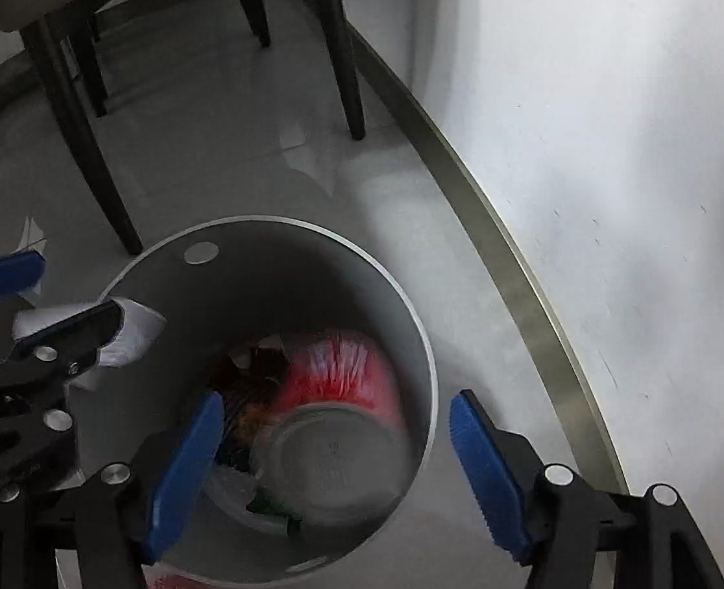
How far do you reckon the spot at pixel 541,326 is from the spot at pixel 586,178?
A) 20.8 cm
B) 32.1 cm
A
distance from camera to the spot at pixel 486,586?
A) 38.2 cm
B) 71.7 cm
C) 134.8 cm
A
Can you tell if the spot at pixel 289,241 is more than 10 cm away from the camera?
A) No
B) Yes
B
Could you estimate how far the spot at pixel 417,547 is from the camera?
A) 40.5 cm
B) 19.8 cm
A
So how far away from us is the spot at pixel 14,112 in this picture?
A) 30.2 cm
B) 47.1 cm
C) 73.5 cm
C
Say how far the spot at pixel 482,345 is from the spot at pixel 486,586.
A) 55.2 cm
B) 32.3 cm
B
